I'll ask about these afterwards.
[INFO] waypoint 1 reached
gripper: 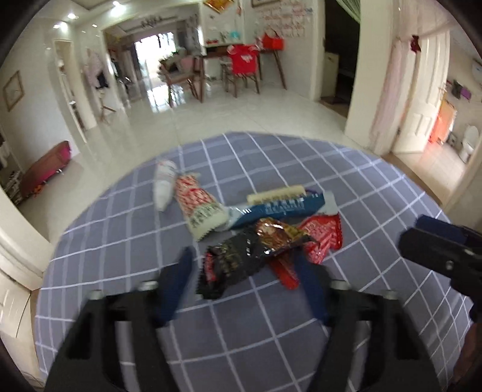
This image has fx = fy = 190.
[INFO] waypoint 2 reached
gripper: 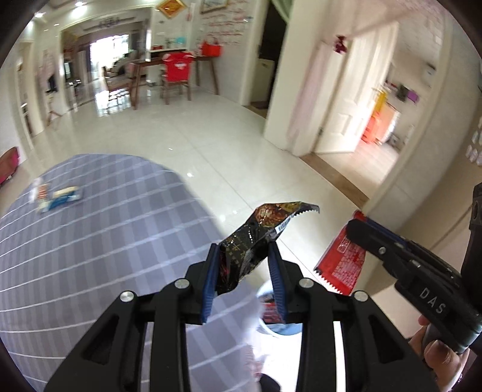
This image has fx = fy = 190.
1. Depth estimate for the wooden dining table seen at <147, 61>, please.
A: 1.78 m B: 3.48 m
A
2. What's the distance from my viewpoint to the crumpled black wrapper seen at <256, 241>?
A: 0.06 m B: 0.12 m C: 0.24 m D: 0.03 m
B
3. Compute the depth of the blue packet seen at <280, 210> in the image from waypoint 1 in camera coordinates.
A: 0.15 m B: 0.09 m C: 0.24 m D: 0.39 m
A
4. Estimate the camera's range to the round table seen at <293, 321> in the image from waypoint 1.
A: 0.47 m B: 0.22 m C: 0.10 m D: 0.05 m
C
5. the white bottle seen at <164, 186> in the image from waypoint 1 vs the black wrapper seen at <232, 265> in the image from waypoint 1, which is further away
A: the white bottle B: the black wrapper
A
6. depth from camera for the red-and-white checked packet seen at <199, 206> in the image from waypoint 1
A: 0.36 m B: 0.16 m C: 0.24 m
B
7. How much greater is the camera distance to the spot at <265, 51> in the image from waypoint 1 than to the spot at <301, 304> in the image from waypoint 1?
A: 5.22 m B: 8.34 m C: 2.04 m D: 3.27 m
C
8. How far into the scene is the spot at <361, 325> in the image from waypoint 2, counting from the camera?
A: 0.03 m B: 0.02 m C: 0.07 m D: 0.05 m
D
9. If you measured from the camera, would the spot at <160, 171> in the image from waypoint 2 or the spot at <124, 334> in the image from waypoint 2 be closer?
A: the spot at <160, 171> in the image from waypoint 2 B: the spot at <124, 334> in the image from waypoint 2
B
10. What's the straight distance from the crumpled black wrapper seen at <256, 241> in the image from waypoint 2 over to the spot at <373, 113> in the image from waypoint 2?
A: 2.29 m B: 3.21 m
B
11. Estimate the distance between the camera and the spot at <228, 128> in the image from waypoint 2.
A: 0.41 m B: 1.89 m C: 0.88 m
B
